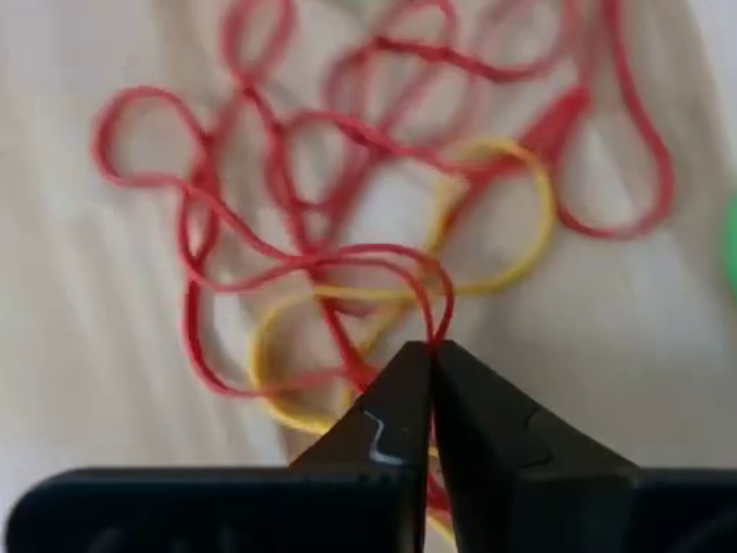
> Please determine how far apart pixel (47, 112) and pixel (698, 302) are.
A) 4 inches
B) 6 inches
B
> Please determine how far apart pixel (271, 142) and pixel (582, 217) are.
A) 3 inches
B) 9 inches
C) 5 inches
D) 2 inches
A
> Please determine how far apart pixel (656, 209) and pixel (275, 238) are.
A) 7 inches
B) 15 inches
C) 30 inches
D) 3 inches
D
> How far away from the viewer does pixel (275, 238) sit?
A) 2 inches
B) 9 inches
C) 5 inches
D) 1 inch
C
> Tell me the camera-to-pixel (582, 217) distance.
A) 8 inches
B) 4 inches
B
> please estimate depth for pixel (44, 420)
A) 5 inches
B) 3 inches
A
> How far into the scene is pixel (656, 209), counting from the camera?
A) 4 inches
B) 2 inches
A
